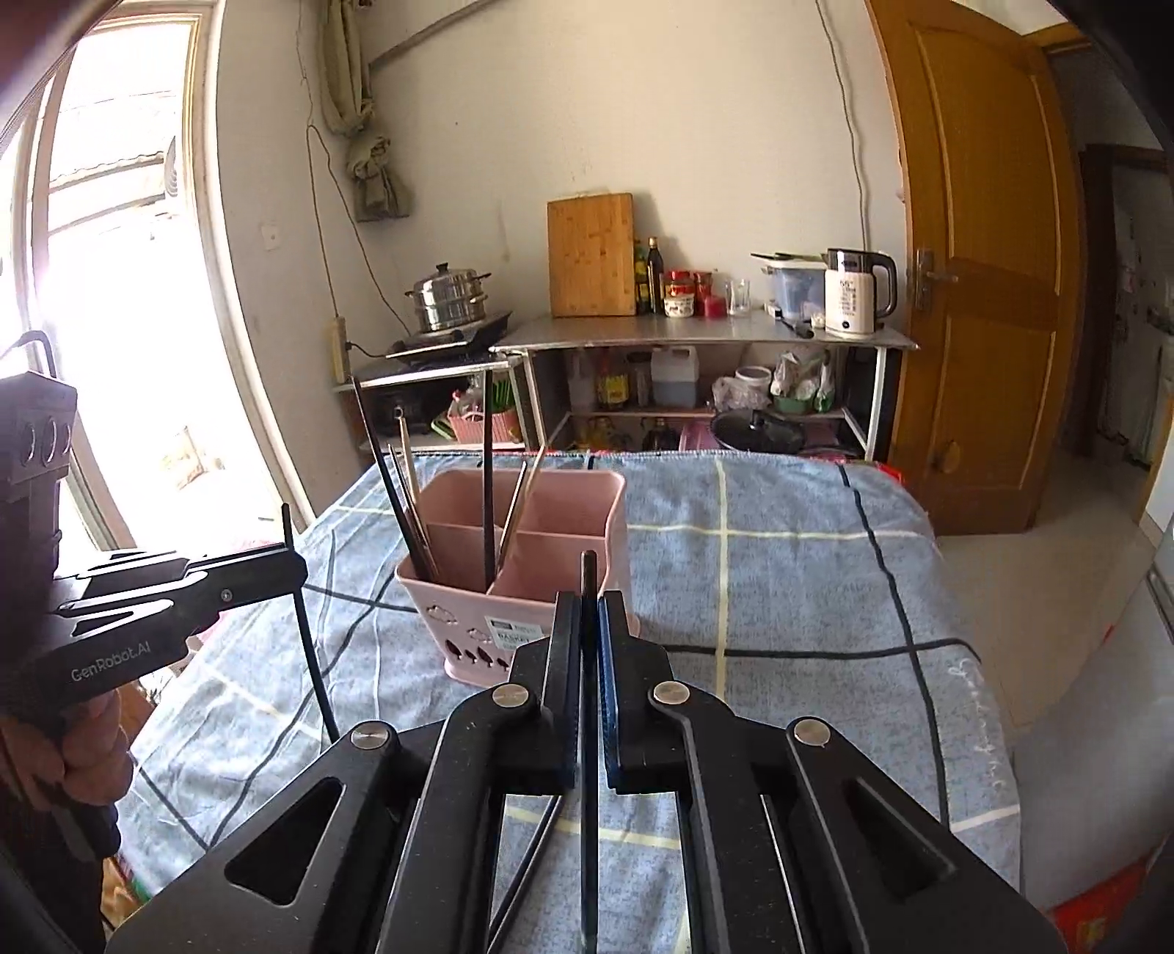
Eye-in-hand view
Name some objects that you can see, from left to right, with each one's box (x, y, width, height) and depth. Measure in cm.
1. pink plastic basket: [396, 468, 235, 218], 29.0 cm
2. pink plastic basket: [448, 408, 74, 36], 135.8 cm
3. wooden cutting board: [548, 193, 87, 124], 137.1 cm
4. clear plastic container: [566, 348, 30, 64], 152.5 cm
5. clear plastic container: [627, 351, 25, 56], 150.9 cm
6. dark glass bottle: [647, 236, 17, 79], 137.5 cm
7. clear plastic container: [651, 346, 48, 62], 146.7 cm
8. red lidded jar: [664, 270, 32, 27], 137.0 cm
9. clear plastic container: [764, 260, 62, 60], 114.8 cm
10. white electric kettle: [825, 249, 72, 90], 94.2 cm

